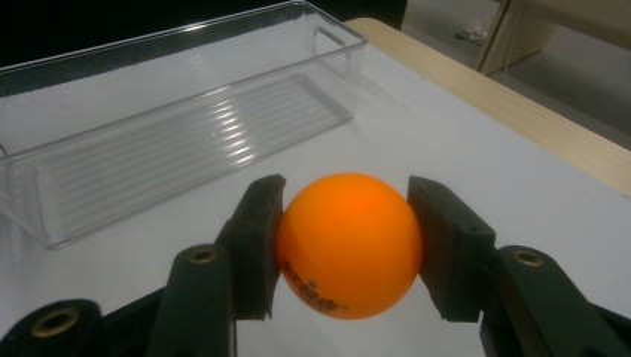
the orange ball located at (350, 241) - width ... 1.5 in
Euclidean distance the tray located at (177, 34) to the orange ball located at (350, 241) ... 9.9 in
the tray located at (177, 34) compared to the orange ball located at (350, 241), nearer ... The orange ball
